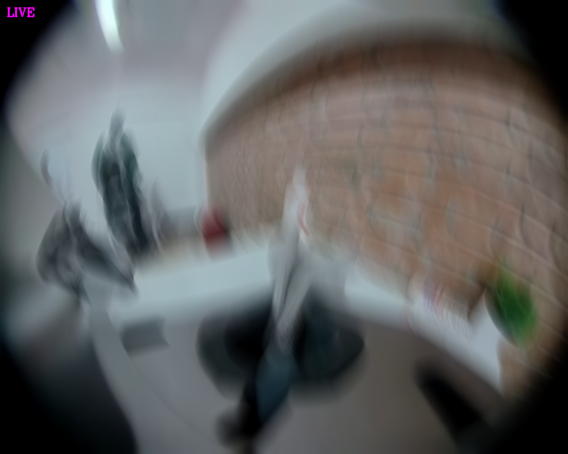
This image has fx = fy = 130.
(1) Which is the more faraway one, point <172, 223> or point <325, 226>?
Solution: point <172, 223>
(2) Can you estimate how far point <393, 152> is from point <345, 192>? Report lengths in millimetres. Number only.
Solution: 166
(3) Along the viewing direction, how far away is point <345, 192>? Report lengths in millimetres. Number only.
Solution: 363
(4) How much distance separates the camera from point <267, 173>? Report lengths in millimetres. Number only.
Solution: 648
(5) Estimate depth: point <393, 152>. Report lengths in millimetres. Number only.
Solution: 242
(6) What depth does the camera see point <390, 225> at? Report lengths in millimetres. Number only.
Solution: 284
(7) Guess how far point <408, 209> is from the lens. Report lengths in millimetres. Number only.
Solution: 244
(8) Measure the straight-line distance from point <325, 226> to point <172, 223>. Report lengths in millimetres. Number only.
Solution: 2766
